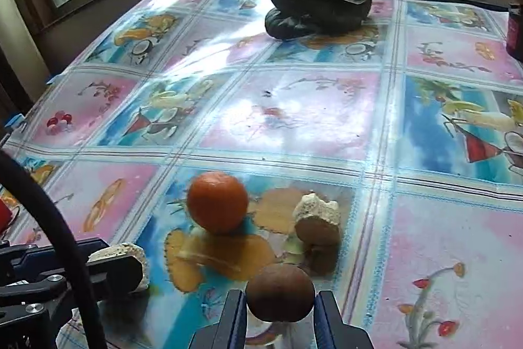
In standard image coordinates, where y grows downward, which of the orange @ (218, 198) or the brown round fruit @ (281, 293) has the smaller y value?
The orange
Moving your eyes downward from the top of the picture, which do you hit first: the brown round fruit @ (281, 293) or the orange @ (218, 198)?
The orange
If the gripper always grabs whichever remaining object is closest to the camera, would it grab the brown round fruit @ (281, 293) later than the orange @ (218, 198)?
No
